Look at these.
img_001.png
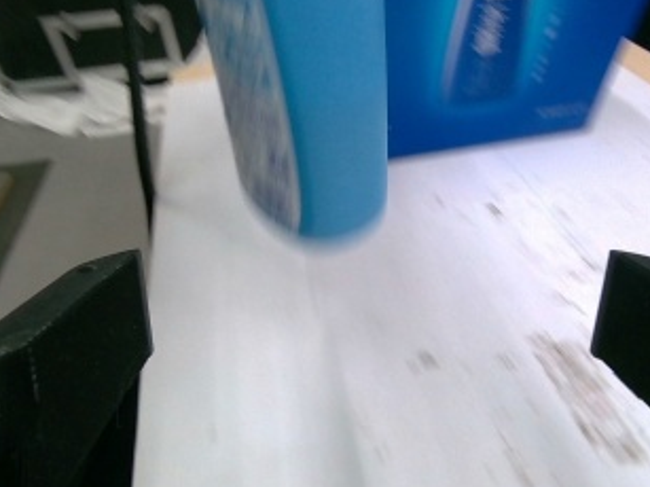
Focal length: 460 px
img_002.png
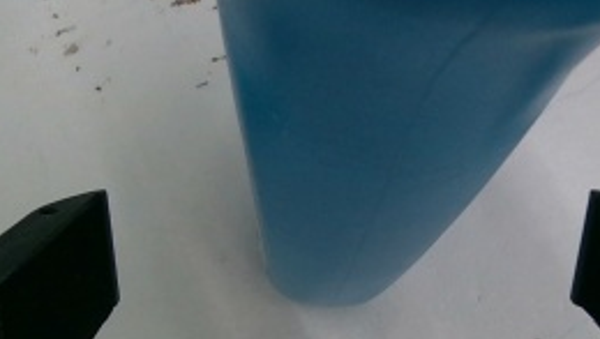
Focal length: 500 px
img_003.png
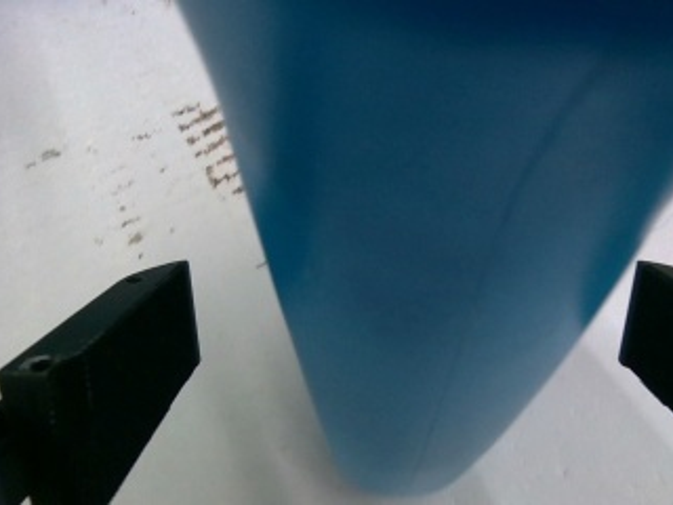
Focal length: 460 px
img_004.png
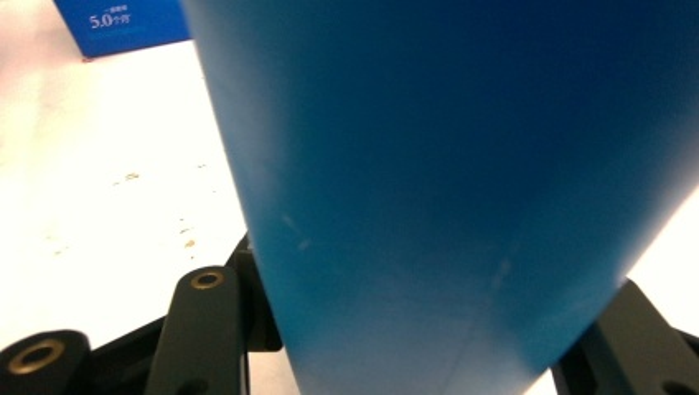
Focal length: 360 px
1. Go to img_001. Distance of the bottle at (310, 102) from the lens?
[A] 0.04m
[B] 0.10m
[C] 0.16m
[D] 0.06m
C
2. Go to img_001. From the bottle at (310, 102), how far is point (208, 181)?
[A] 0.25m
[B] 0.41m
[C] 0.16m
A
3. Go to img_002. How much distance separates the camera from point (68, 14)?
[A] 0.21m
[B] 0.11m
A
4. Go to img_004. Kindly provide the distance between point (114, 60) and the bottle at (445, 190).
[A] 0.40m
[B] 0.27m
A
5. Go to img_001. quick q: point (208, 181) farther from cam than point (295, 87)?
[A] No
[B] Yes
B
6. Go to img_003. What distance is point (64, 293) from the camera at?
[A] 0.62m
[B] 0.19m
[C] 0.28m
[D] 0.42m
B
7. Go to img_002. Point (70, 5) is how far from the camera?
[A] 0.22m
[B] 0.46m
A
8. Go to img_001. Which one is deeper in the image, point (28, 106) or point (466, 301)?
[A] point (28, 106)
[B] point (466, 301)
A
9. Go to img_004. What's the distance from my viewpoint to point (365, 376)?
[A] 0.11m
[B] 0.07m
B
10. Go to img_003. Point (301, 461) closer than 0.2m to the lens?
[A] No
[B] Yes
B
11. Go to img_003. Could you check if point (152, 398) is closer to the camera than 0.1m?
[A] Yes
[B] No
A
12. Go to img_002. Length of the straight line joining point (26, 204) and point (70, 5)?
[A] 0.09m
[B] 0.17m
A
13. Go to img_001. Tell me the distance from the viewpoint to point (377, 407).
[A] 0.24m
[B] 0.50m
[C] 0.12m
A
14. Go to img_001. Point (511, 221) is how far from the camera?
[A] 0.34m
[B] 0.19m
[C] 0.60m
A
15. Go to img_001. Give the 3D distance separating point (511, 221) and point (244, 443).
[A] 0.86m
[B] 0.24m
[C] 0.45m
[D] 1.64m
B
